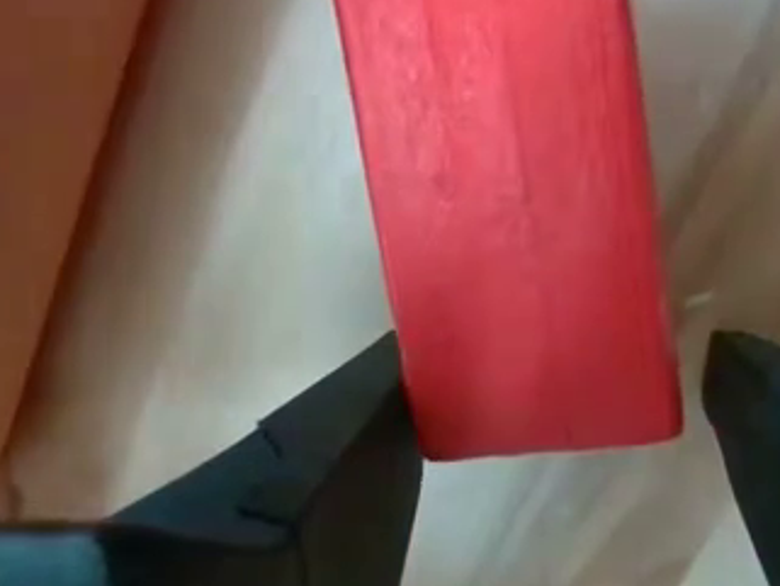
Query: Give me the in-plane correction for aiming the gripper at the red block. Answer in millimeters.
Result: Translate 10 millimetres to the left and 36 millimetres up.
